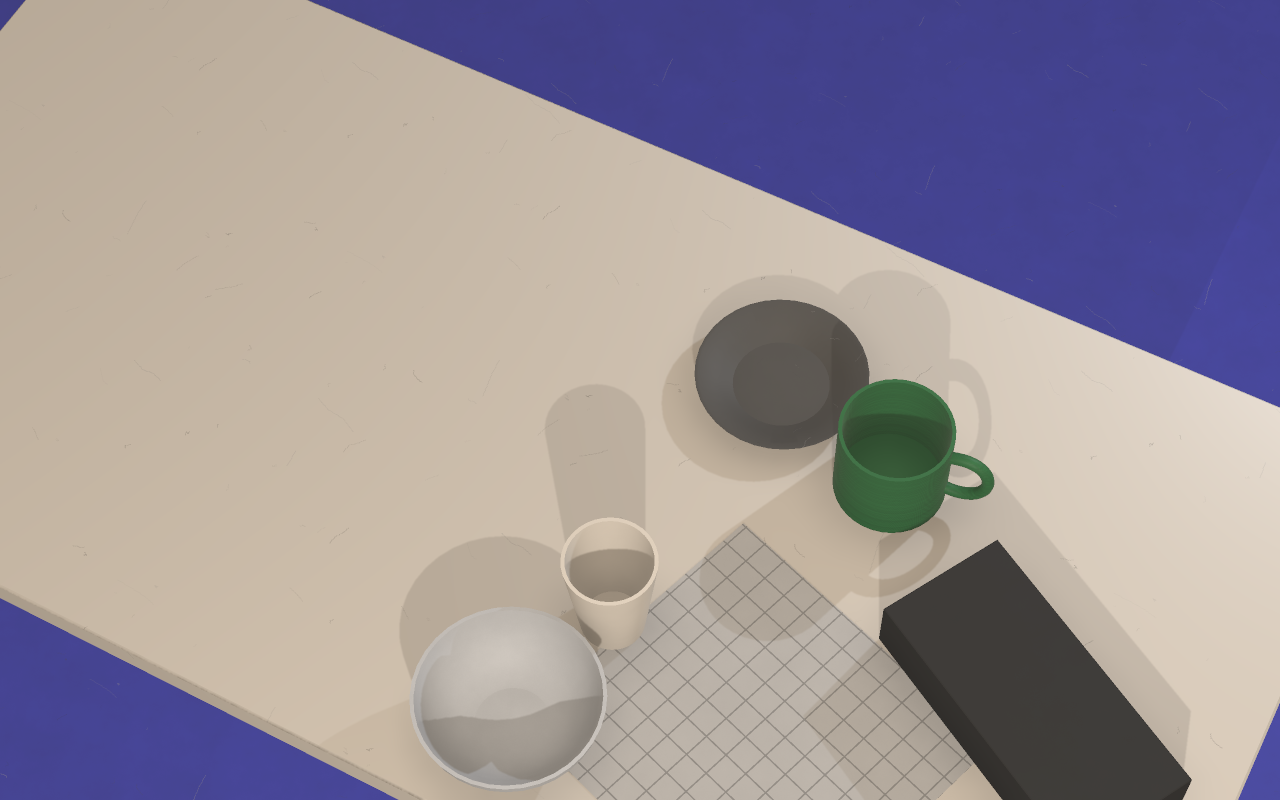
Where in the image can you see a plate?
[779,373]

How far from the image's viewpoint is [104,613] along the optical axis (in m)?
1.969

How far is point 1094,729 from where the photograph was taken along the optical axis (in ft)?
6.066

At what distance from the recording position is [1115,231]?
10.240ft

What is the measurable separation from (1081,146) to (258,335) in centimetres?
142.8

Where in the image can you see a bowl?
(508,699)

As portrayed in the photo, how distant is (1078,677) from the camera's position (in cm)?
187.0

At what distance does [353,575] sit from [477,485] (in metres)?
0.125

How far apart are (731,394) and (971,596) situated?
10.97 inches

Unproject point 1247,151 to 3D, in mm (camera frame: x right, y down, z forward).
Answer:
(772, -316, 3180)

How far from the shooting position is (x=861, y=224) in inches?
123.30

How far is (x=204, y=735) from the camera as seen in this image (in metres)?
2.797

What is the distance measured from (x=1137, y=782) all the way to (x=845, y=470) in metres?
0.328

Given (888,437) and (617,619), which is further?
(888,437)

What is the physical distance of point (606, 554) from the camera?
6.315 feet

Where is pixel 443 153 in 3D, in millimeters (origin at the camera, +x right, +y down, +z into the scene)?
(-172, -216, 2189)

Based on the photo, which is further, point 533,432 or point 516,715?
point 533,432

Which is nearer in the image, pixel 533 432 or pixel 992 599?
pixel 992 599

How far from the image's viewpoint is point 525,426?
6.724 ft
